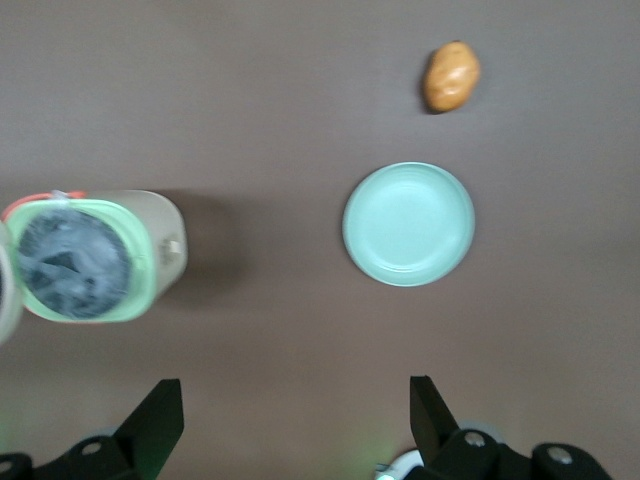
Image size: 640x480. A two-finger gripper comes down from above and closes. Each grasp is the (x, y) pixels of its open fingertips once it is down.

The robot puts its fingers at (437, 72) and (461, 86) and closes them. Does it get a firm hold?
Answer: No

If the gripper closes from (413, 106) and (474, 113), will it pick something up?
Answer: No

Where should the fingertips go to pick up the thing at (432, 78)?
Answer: [[421, 67], [476, 90]]

